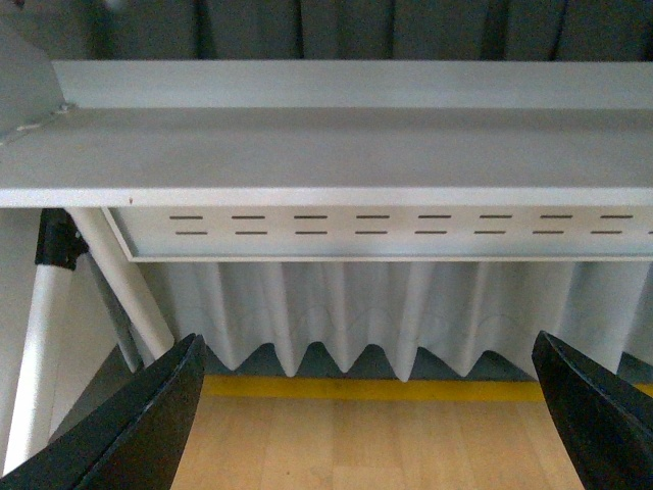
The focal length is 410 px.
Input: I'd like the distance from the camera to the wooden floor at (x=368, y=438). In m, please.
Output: 0.708 meters.
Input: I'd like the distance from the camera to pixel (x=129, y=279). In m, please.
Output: 0.531 meters.
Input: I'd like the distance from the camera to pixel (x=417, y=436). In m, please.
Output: 0.710 meters.
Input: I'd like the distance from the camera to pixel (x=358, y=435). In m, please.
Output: 0.712 meters.
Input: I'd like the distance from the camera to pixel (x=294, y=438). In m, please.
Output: 0.708 meters.
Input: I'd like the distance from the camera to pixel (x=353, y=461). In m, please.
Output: 0.669 meters.
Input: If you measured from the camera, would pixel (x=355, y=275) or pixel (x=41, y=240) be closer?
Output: Pixel (x=41, y=240).
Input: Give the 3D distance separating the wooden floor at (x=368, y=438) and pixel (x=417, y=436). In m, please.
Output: 0.086 meters.
